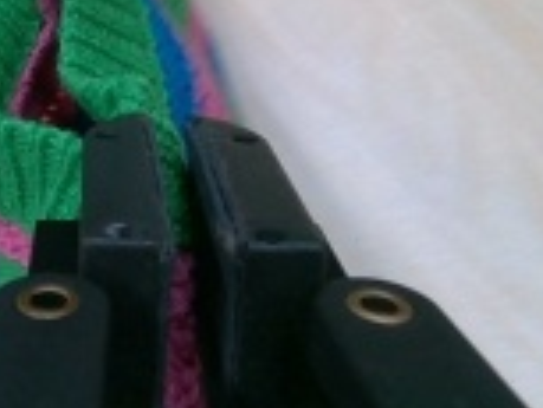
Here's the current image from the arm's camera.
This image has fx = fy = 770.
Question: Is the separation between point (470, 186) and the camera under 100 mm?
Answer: no

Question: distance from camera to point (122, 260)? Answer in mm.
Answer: 73

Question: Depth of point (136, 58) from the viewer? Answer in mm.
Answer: 126

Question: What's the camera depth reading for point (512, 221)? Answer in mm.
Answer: 234

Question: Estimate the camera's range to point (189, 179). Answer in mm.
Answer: 101

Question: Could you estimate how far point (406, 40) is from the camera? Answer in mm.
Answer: 257

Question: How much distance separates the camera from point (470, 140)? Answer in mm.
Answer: 243

